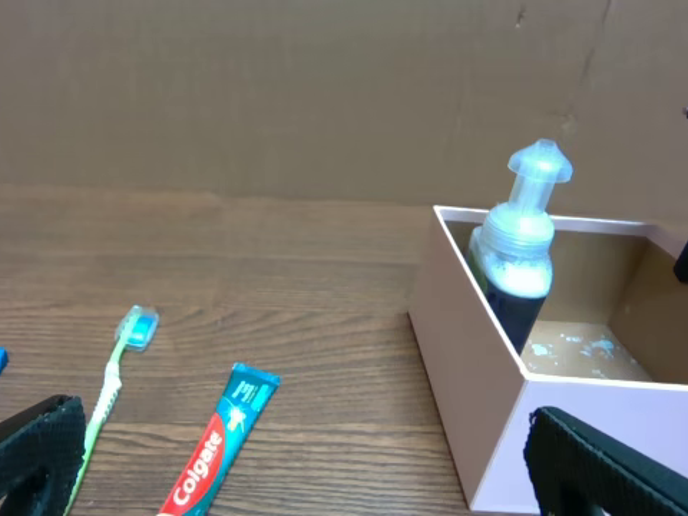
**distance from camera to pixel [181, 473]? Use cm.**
The camera is 25.7 cm from pixel [181, 473].

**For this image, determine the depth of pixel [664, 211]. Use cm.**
Estimated at 69.6 cm.

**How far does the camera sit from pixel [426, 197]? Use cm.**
It's about 64.1 cm away.

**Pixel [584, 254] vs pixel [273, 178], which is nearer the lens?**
Pixel [584, 254], by the look of it.

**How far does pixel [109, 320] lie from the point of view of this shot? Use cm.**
The depth is 36.0 cm.

